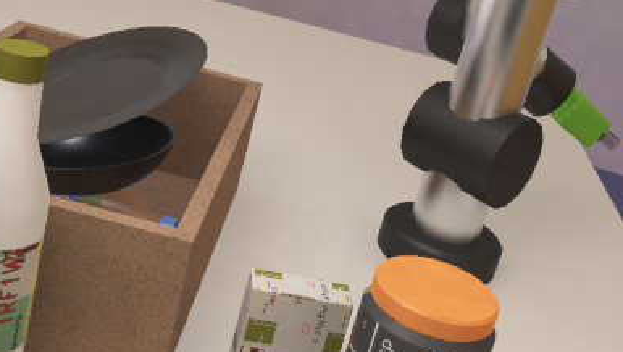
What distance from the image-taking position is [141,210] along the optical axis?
80.2 centimetres

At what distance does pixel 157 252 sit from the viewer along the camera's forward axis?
0.622m

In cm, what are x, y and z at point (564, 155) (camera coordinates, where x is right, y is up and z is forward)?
(37.0, 3.1, 141.8)

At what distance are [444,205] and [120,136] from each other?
0.314 m

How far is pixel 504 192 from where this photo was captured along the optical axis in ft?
2.995

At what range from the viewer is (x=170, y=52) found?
2.773 feet

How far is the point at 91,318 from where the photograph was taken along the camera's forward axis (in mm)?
644

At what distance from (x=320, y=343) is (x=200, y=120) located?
0.352m

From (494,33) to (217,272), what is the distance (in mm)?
327

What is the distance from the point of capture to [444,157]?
901mm

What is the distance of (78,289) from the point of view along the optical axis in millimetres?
637

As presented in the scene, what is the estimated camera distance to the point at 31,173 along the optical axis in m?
0.559

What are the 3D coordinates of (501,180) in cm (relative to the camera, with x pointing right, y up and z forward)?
(17.6, -0.3, 89.6)
